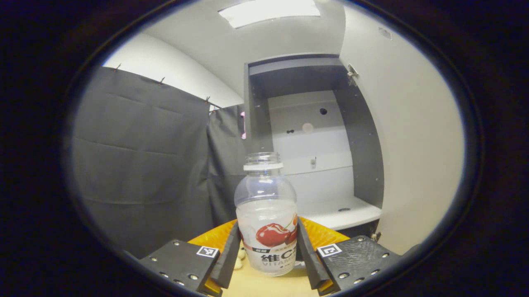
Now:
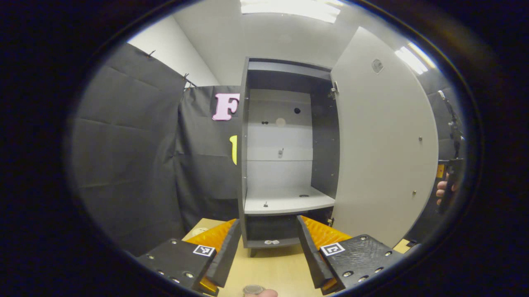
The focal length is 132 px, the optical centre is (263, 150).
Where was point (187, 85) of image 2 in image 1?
[211, 108]
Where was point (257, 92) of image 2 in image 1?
[275, 100]
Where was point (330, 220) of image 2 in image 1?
[374, 235]
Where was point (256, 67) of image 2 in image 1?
[258, 70]
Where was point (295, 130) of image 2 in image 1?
[325, 133]
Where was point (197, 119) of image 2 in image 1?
[226, 140]
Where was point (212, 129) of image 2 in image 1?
[242, 149]
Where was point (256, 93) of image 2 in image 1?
[274, 101]
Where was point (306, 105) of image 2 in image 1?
[331, 104]
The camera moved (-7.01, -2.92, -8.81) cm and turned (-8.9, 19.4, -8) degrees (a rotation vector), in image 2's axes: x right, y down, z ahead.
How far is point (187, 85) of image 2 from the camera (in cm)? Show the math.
In image 1: (211, 108)
Lens distortion: too large to triangulate
Estimated depth ≈ 112.8 cm
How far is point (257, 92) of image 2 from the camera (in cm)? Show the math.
In image 1: (275, 100)
Lens distortion: too large to triangulate
Estimated depth ≈ 68.5 cm
